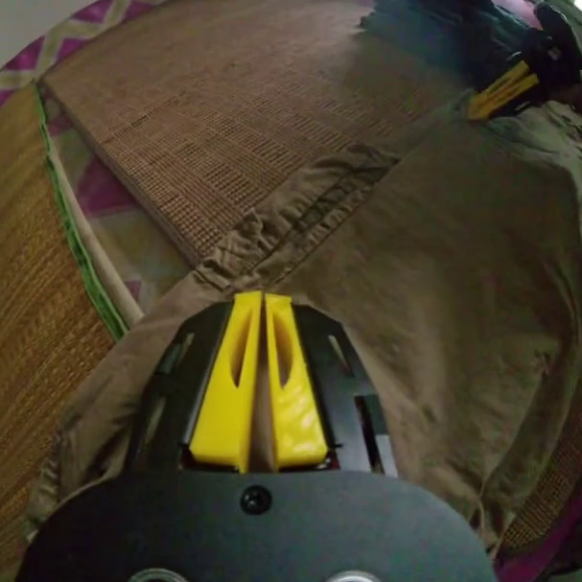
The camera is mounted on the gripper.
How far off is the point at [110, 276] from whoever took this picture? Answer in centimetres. 34.0
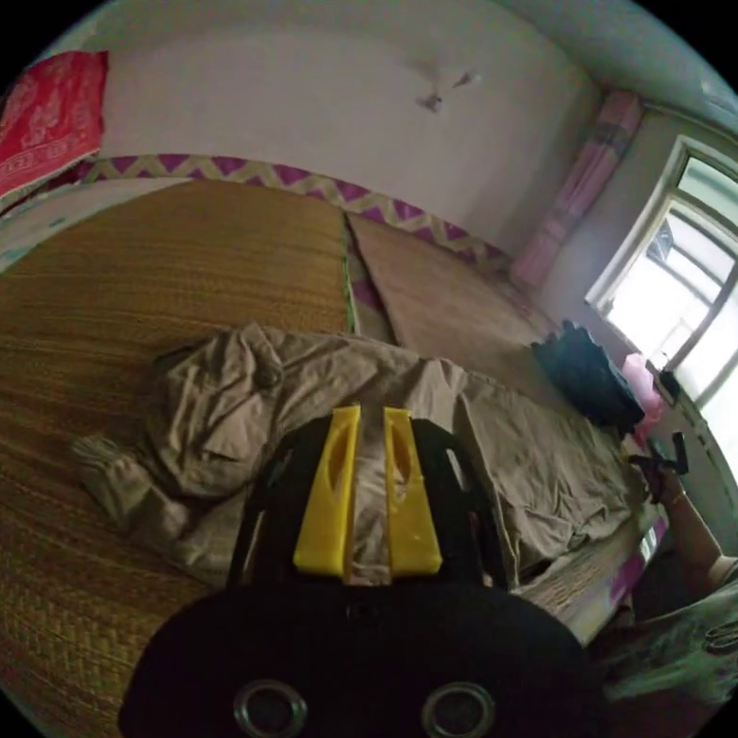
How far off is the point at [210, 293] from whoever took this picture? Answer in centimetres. 51.1
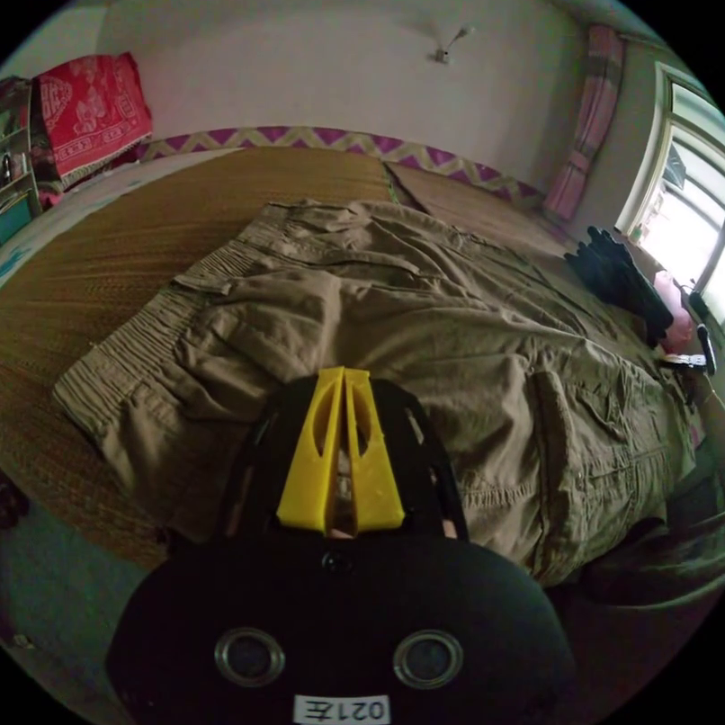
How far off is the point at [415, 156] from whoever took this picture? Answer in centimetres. 188.3
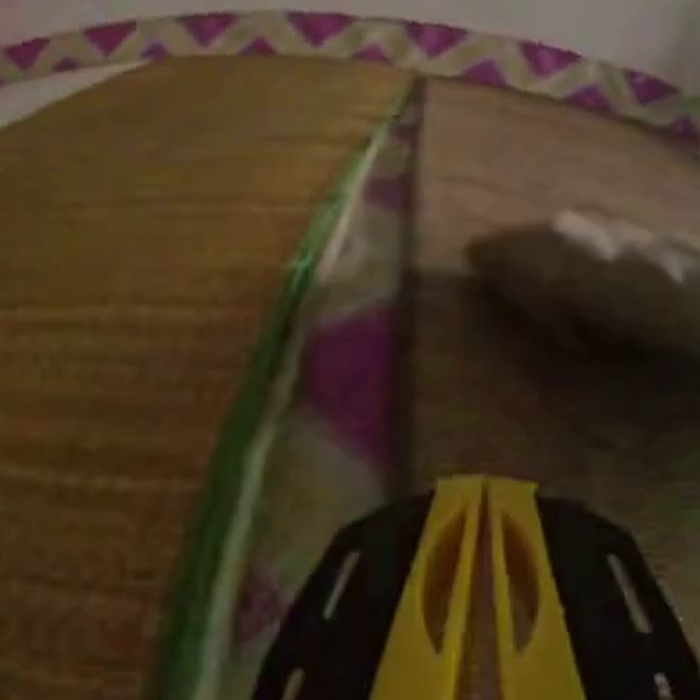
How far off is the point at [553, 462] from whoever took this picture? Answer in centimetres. 39.4
